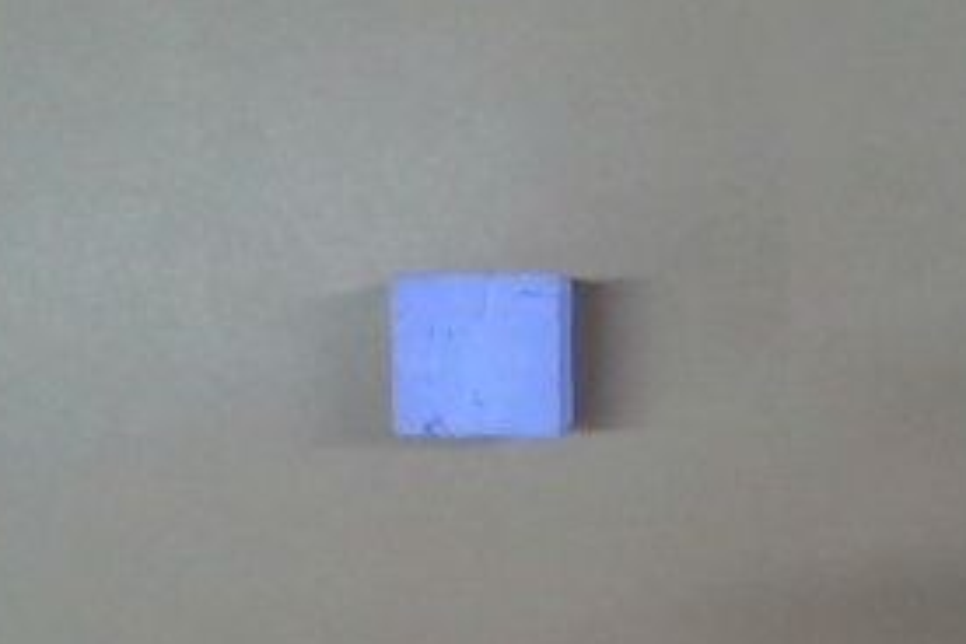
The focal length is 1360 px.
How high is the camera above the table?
549 mm
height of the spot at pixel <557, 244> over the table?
0 mm
